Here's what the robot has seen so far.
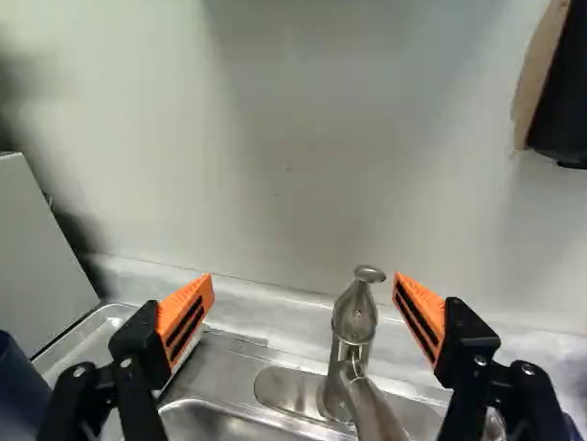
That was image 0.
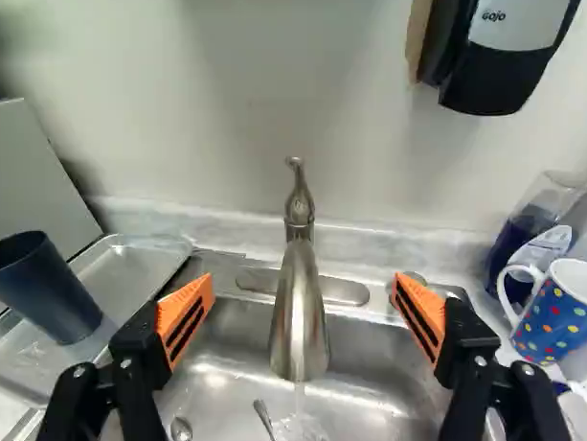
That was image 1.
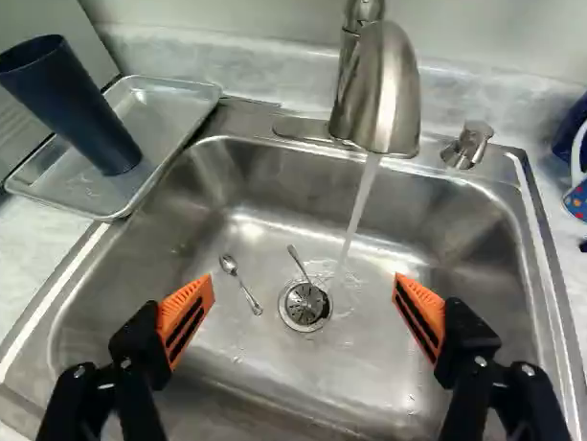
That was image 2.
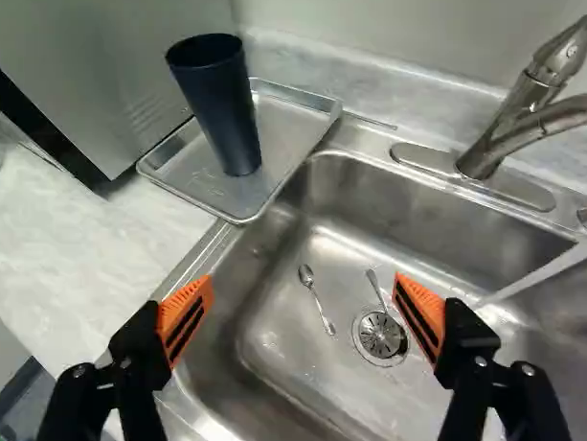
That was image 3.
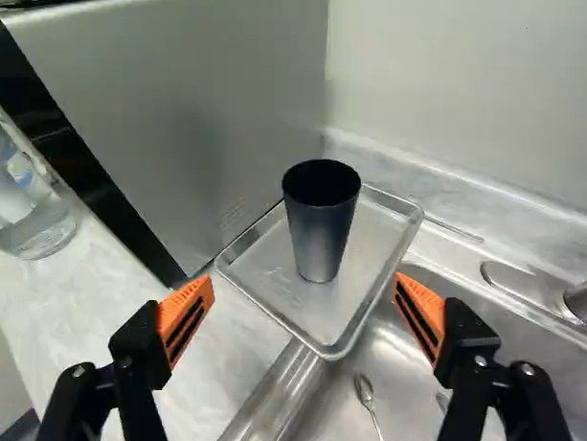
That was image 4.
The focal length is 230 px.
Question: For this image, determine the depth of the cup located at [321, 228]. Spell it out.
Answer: Twenty-five centimetres.

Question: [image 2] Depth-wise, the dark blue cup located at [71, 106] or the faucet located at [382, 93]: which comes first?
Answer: The faucet.

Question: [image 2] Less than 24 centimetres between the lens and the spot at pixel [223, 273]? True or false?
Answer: False.

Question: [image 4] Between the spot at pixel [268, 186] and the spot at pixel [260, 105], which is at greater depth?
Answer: The spot at pixel [268, 186].

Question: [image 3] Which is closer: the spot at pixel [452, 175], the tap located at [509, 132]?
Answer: The tap located at [509, 132].

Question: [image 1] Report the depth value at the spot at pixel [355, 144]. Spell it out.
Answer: Thirty-eight centimetres.

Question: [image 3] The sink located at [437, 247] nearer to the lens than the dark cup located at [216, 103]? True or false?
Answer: False.

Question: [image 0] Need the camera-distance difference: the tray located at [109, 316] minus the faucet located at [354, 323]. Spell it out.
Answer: Twenty-two centimetres.

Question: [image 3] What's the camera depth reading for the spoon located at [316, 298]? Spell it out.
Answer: Forty-eight centimetres.

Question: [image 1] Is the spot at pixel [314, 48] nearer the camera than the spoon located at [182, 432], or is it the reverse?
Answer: The spot at pixel [314, 48].

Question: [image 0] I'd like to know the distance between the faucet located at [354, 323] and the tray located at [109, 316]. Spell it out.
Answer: Forty-nine centimetres.

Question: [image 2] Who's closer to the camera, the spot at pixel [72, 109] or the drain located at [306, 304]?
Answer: The spot at pixel [72, 109].

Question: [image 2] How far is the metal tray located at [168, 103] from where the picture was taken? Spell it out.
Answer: Forty-seven centimetres.

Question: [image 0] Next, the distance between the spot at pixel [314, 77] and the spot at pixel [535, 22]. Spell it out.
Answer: Twenty centimetres.

